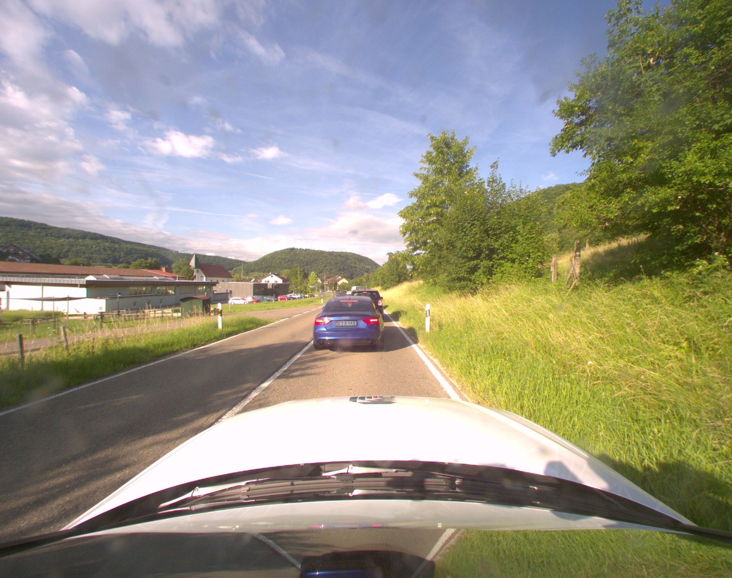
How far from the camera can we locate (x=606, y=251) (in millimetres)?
14511

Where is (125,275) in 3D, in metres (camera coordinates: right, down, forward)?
(-56.90, -3.07, 67.44)

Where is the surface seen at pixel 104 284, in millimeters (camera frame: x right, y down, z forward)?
(-40544, -695, 44157)

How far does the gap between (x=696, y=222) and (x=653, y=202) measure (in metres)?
1.71

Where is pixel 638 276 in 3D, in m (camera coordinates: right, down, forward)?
(7.58, -0.35, 7.77)

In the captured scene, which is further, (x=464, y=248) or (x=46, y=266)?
(x=46, y=266)

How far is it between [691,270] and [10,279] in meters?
69.4

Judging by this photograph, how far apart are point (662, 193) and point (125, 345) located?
38.2 ft

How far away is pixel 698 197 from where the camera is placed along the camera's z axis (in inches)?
219

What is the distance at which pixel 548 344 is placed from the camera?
18.3 feet

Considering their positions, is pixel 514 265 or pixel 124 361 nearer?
pixel 124 361

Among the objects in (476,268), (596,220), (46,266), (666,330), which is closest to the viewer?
(666,330)

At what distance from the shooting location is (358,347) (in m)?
6.74

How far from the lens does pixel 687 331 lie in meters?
4.13

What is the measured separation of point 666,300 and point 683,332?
1927mm

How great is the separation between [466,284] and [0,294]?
66.4 meters

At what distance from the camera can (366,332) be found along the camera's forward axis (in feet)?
21.7

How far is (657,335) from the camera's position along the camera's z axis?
464 cm

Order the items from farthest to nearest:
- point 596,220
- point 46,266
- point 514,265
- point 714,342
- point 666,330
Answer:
point 46,266, point 514,265, point 596,220, point 666,330, point 714,342

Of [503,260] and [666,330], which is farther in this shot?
[503,260]

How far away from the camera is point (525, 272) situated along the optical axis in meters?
15.1

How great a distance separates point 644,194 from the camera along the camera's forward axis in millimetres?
5138

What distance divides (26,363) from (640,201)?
1224 centimetres
